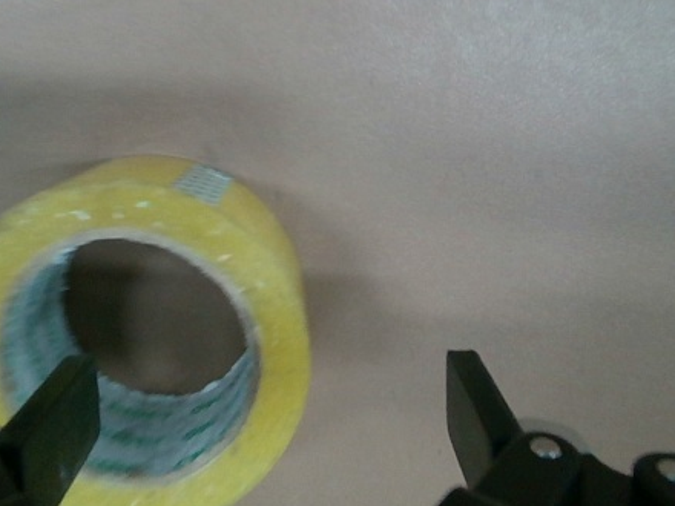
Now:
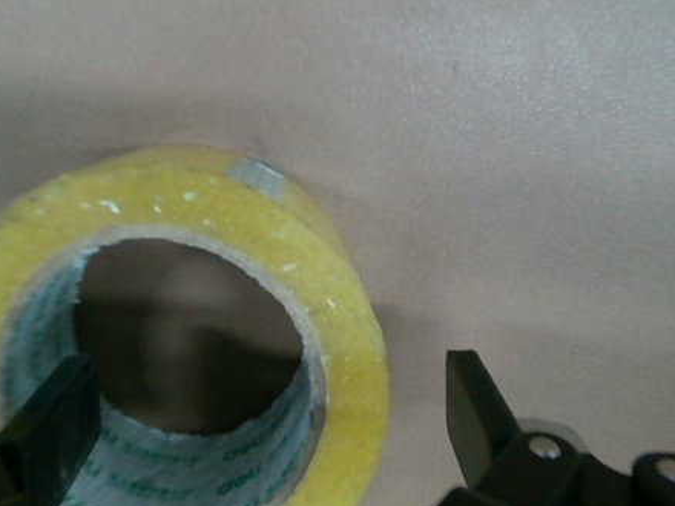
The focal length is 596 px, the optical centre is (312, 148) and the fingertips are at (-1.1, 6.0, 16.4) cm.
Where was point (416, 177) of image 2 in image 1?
[343, 174]
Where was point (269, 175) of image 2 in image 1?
[215, 180]
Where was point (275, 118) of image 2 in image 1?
[222, 130]
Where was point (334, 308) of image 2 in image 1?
[263, 287]
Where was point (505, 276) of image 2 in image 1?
[424, 253]
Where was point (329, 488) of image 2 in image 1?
[266, 428]
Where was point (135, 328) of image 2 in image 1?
[116, 294]
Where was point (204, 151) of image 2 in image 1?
[161, 162]
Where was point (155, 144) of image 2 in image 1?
[121, 157]
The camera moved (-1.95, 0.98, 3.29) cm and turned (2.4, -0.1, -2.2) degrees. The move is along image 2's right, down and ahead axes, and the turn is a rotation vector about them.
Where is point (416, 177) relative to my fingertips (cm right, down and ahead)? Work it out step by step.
Same point in image 1: (343, 174)
Lens distortion: small
With the camera's turn undone = (343, 174) rotated by (-2.4, 0.1, 2.2) degrees = (343, 200)
Parallax in x = 343 − 416 = -73 px
Pixels from centre = 343 − 312 = 31 px
Depth = (focal length × move right − pixels from centre × move ahead) ÷ parallax = (596 × (-1.95) − 31 × 3.29) ÷ (-73) = (-1162.2 − 101.99) ÷ (-73) = -1264.19 ÷ (-73) = 17.3 cm
Right of the camera = (x − centre x) × depth ÷ focal length = (416 − 312) × 17.3 ÷ 596 = 3.0 cm
Down from the camera = (y − centre y) × depth ÷ focal length = (177 − 148) × 17.3 ÷ 596 = 0.8 cm
From the fingertips = (right, down, depth) − fingertips = (3.0, 0.8, 17.3) − (-1.1, 6.0, 16.4) = (4.1, -5.2, 0.9) cm
Between the fingers? no
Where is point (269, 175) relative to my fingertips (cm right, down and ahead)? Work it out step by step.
Same point in image 1: (215, 180)
Lens distortion: small
With the camera's turn undone = (215, 180) rotated by (-2.4, 0.1, 2.2) degrees = (214, 201)
Parallax in x = 214 − 269 = -55 px
Pixels from centre = 214 − 312 = -98 px
Depth = (focal length × move right − pixels from centre × move ahead) ÷ parallax = (596 × (-1.95) − (-98) × 3.29) ÷ (-55) = (-1162.2 − (-322.42)) ÷ (-55) = -839.78 ÷ (-55) = 15.3 cm
Right of the camera = (x − centre x) × depth ÷ focal length = (269 − 312) × 15.3 ÷ 596 = -1.1 cm
Down from the camera = (y − centre y) × depth ÷ focal length = (175 − 148) × 15.3 ÷ 596 = 0.7 cm
From the fingertips = (right, down, depth) − fingertips = (-1.1, 0.7, 15.3) − (-1.1, 6.0, 16.4) = (0.0, -5.3, -1.1) cm
Between the fingers? no
